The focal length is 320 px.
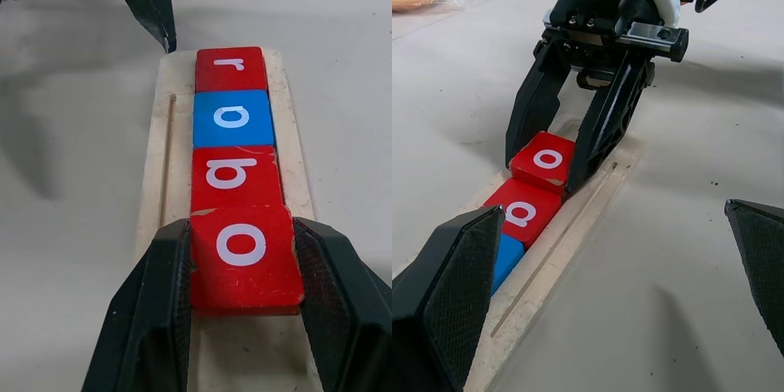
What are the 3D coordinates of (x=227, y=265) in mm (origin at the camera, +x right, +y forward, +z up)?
(9, 87, -18)

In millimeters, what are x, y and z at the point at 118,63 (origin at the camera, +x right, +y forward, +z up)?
(-41, 172, 70)

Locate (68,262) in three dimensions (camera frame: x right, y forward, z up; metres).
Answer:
(-0.044, 0.113, -0.023)

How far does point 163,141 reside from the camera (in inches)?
5.20

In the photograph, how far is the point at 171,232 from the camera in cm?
8.7

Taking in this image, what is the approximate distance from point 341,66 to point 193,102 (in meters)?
0.084

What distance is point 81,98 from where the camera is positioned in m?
0.159

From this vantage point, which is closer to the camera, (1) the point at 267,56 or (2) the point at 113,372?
(2) the point at 113,372

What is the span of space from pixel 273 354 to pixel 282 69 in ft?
0.406

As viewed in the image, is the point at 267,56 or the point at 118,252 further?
the point at 267,56

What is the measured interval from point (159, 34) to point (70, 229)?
7.4cm

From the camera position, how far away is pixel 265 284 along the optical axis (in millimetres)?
83

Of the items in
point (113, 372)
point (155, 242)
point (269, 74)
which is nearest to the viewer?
point (113, 372)

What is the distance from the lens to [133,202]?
124mm

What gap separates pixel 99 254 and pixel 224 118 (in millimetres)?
70

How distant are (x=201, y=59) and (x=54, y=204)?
9.2 cm

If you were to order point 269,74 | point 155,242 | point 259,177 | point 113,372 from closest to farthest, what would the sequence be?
1. point 113,372
2. point 155,242
3. point 259,177
4. point 269,74

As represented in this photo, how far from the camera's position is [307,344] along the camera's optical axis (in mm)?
91

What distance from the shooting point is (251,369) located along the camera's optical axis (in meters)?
0.088

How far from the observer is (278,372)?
0.087 meters

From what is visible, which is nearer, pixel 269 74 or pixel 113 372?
pixel 113 372

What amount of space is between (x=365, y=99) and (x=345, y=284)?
0.119 metres

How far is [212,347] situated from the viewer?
0.092 metres
